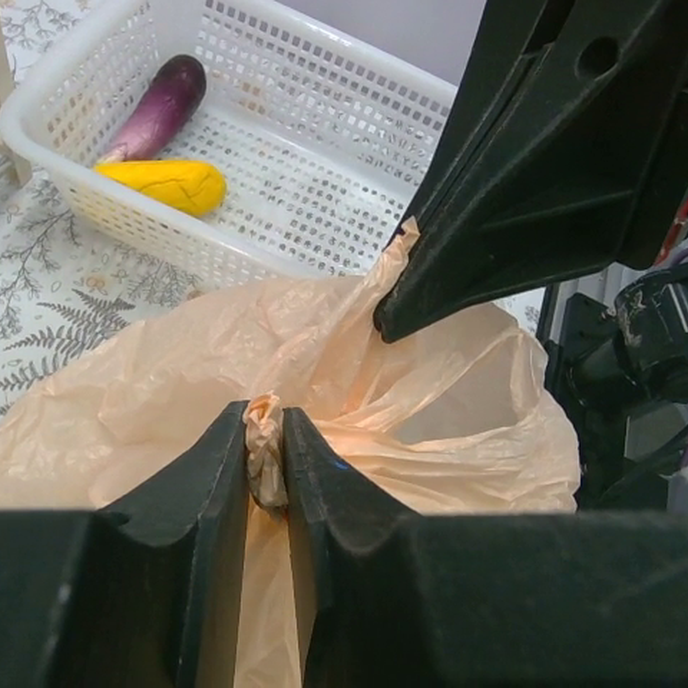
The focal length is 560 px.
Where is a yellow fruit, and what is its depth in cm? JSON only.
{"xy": [185, 185], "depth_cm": 44.0}
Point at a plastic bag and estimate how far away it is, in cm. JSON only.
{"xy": [443, 414], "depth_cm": 17.8}
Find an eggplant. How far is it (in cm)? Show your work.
Location: (172, 99)
Edge pixels: (139, 104), (178, 131)
Size in the image = sqrt((178 - 139)**2 + (131 - 104)**2) = 47 px
Physical size ~ 3.8 cm
Depth = focal length * physical size / size in the image = 560 * 3.8 / 47 = 45.3 cm
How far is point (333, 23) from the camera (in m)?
0.610
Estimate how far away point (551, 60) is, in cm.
13.3
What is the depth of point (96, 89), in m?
0.439
